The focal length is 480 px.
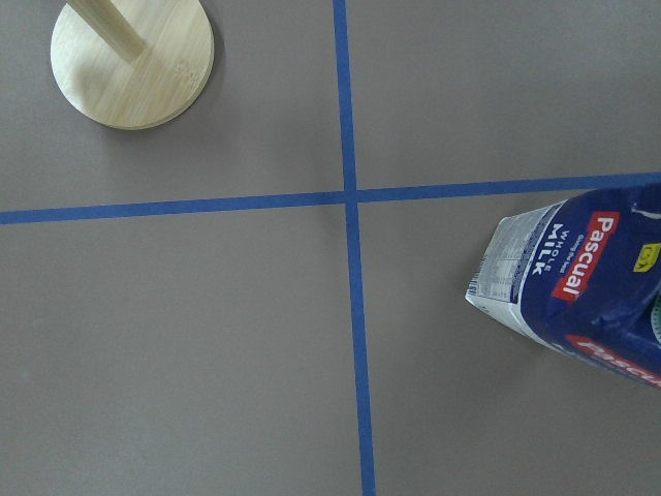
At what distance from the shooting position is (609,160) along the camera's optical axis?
1.217 feet

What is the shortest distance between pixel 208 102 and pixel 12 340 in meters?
0.24

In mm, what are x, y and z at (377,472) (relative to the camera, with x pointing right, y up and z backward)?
(35, -168, -364)

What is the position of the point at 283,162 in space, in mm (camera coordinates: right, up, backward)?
(-37, 69, -376)

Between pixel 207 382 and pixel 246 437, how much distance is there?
5.1cm

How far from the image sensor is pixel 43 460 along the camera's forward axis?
1.209 ft

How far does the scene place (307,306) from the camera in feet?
1.22

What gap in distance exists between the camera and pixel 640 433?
0.36m

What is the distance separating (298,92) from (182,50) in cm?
9.5

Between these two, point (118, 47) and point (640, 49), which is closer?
point (118, 47)

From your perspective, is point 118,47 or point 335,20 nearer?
point 118,47

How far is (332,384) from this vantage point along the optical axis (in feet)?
1.21

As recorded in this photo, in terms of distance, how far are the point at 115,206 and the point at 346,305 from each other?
197mm

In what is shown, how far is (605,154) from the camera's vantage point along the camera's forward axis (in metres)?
0.37

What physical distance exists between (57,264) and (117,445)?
148 millimetres

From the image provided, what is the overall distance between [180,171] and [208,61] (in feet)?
0.28

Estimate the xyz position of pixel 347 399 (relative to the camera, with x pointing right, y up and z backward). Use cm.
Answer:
(1.3, -11.3, -36.7)

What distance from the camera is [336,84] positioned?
1.239 feet

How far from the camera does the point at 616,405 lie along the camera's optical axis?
0.36 m

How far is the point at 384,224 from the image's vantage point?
37.2cm

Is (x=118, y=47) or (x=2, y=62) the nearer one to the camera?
(x=118, y=47)
